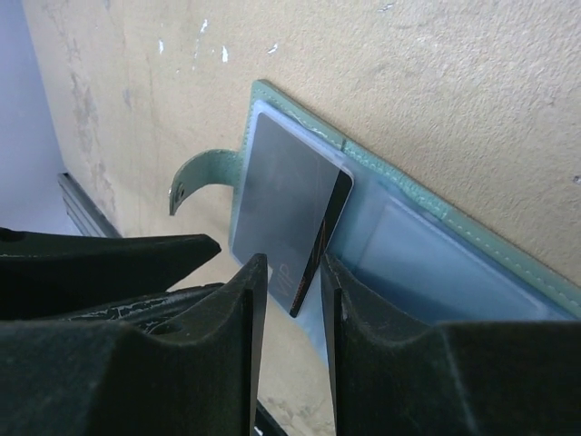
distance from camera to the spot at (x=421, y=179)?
11.4 centimetres.

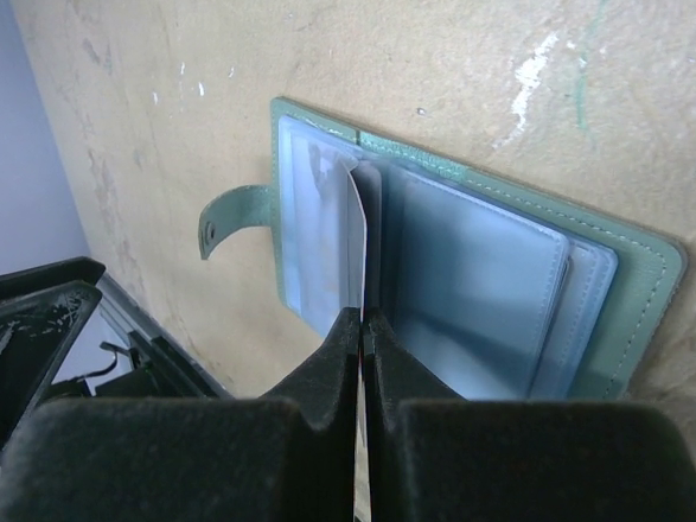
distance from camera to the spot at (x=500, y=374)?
14.1 centimetres.

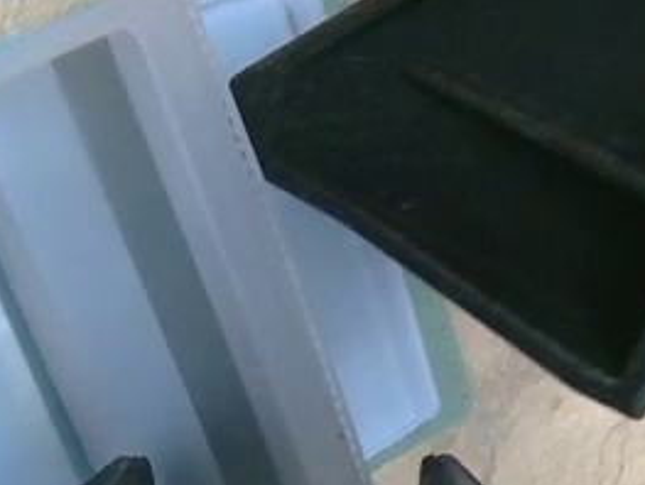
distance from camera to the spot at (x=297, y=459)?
12.1 centimetres.

